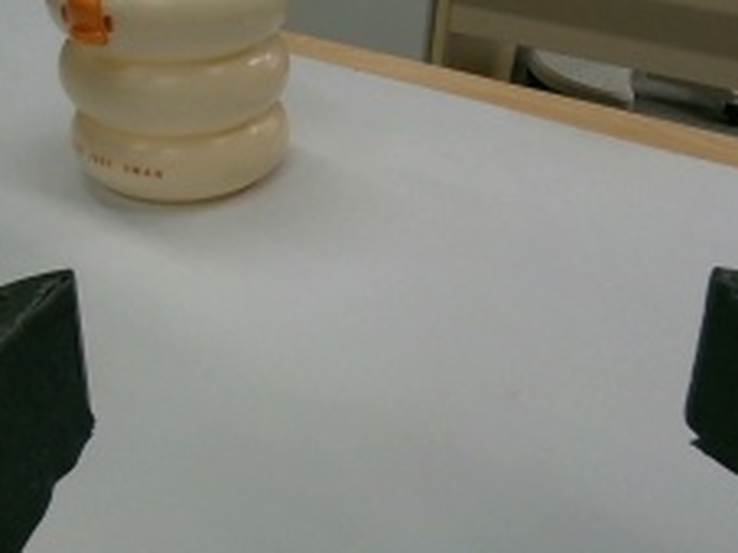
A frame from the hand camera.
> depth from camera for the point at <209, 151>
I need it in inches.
11.9 inches
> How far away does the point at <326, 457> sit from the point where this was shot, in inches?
8.2 inches
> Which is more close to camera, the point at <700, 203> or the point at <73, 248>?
the point at <73, 248>
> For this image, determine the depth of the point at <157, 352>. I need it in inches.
9.4 inches
